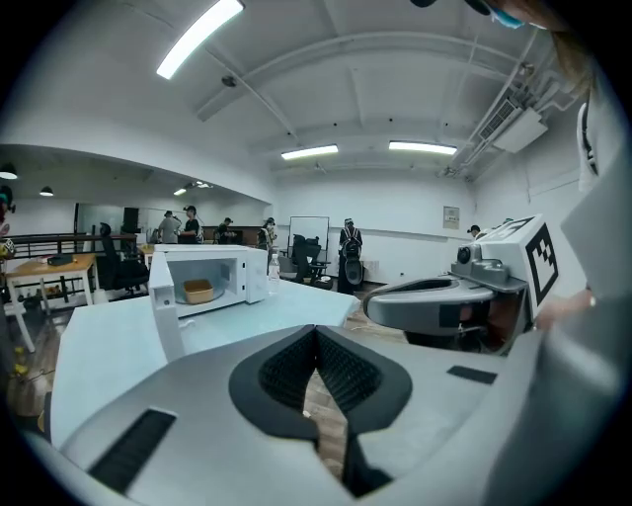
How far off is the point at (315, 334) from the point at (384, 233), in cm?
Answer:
376.8
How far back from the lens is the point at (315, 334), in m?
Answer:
0.100
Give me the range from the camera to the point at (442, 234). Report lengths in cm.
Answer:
294.4
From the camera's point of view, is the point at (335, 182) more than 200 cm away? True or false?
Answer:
true
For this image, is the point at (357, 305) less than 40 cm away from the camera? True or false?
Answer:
false
